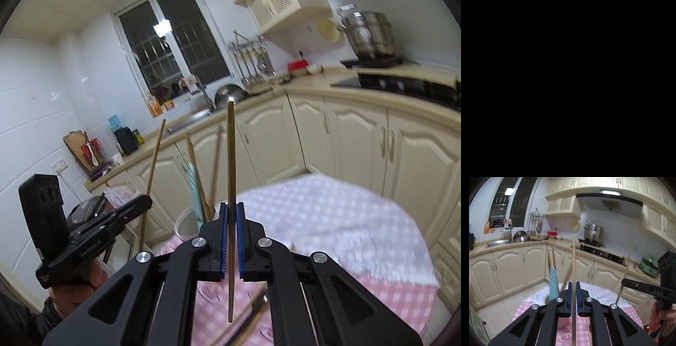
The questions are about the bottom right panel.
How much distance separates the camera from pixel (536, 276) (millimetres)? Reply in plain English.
The distance from the camera to pixel (536, 276) is 1268 mm.
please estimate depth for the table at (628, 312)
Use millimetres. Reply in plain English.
Looking through the camera, the table at (628, 312) is about 283 mm away.
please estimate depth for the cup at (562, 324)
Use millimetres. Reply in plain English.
The cup at (562, 324) appears at a camera distance of 194 mm.
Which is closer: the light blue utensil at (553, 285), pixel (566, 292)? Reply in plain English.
Between pixel (566, 292) and the light blue utensil at (553, 285), the nearer to the camera turns out to be pixel (566, 292).
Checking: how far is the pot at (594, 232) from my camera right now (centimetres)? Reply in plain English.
The range from the camera to the pot at (594, 232) is 98.3 cm.
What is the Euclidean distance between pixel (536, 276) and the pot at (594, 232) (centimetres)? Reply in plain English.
The pot at (594, 232) lies at a distance from pixel (536, 276) of about 115.5 cm.
